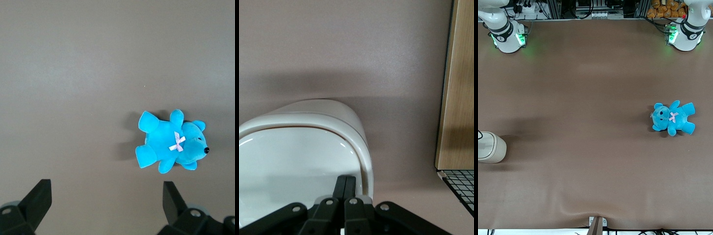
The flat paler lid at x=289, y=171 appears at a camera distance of 6.1 in.
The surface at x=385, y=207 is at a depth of 4.0 in.
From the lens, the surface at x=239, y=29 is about 10.0 in away.
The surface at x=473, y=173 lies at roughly 11.3 in from the camera.
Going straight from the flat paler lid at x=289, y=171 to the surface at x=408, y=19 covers 9.4 in.
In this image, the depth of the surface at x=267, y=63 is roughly 10.5 in.
